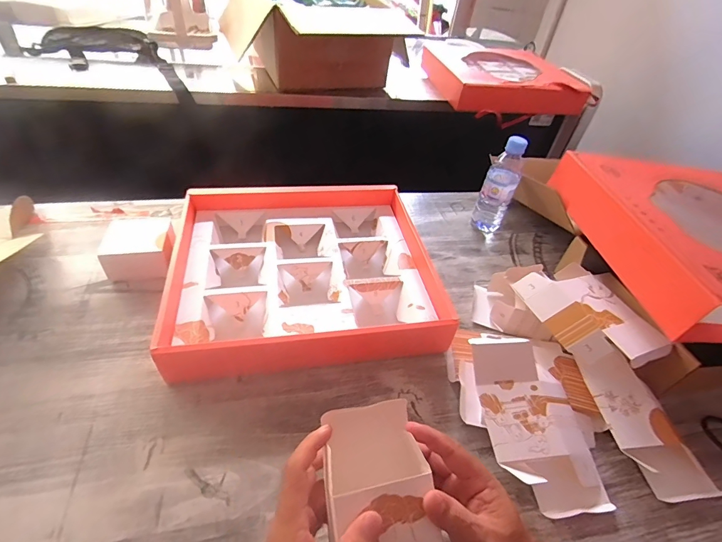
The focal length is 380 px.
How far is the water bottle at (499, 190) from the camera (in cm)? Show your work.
Opposite edges: (522, 136), (480, 231)
True span ≈ 19.5 cm
Span in pixels = √((522 − 480)² + (231 − 136)²) = 104 px
Distance from the camera = focal length × true span ÷ span in pixels = 380 × 19.5 ÷ 104 = 71.2 cm
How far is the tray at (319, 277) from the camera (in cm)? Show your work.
Opposite edges: (149, 344), (456, 310)
True span ≈ 48.8 cm
Span in pixels = √((456 − 149)² + (344 − 310)²) = 309 px
Distance from the camera = focal length × true span ÷ span in pixels = 380 × 48.8 ÷ 309 = 60.0 cm
